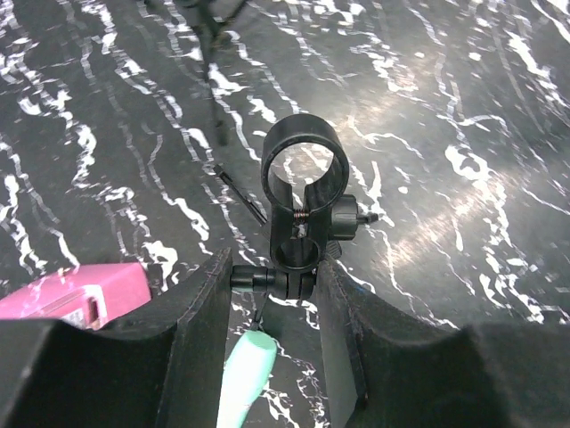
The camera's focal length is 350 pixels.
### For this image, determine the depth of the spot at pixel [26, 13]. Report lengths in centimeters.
about 37.0 cm

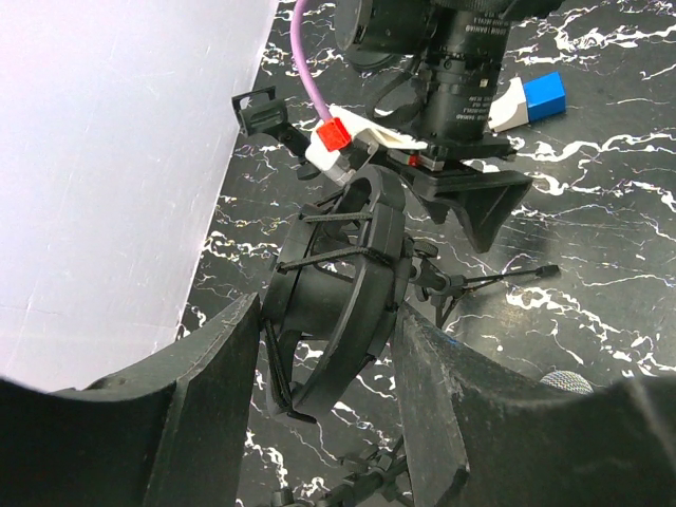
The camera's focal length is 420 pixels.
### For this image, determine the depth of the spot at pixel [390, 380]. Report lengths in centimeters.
about 50.9 cm

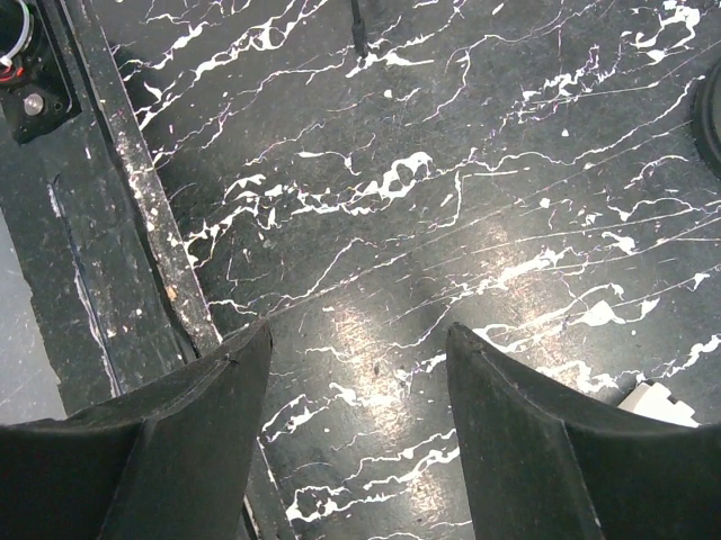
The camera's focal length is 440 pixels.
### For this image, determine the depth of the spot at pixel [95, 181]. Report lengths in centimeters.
about 38.3 cm

